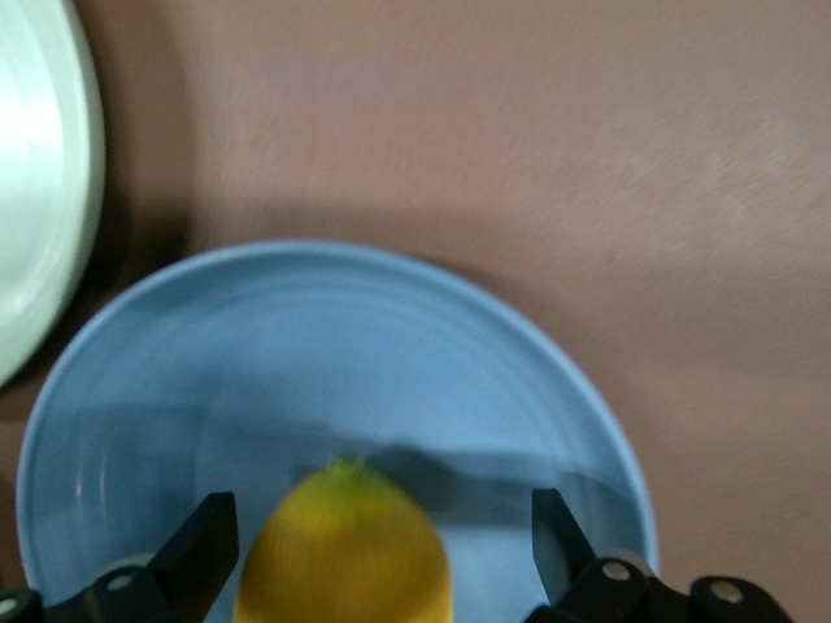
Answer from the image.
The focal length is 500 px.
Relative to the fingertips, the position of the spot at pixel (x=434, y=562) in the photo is lower.
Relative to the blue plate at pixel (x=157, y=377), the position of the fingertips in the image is lower.
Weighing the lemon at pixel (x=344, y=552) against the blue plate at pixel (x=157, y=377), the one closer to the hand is the lemon.
